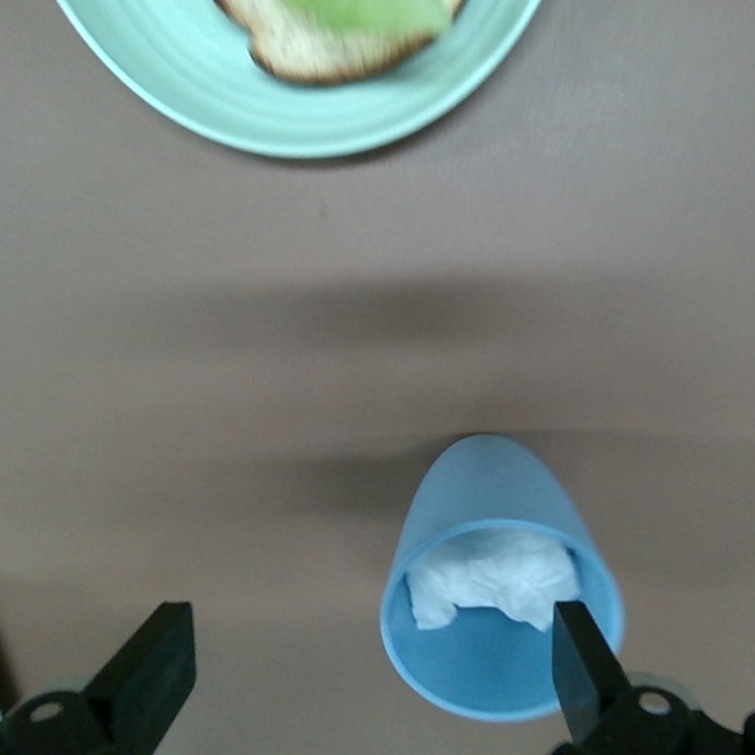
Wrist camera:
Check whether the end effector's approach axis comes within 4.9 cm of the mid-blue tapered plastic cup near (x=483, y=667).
No
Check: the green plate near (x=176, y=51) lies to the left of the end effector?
Yes
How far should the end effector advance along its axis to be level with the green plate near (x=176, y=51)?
Roughly 3.6 in
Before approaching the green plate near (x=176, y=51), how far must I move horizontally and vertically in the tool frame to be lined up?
Left: 3.3 in, then up: 7.4 in
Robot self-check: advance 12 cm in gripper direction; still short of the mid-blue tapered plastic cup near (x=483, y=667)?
No
